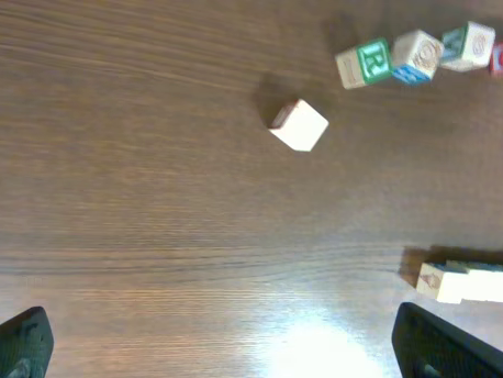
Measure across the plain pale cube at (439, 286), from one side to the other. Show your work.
True size ≈ 3.4 cm
Edges: (436, 299), (446, 267)
Size in the image = √((446 − 436)² + (299 − 267)²) = 34 px
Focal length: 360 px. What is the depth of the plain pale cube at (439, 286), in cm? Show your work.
Depth = focal length × true size / size in the image = 360 × 3.4 / 34 = 36.0 cm
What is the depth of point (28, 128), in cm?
26.9
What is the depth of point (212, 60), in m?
0.29
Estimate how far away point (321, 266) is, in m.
0.35
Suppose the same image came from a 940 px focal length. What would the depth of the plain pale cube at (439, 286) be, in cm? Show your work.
Depth = focal length × true size / size in the image = 940 × 3.4 / 34 = 94.0 cm
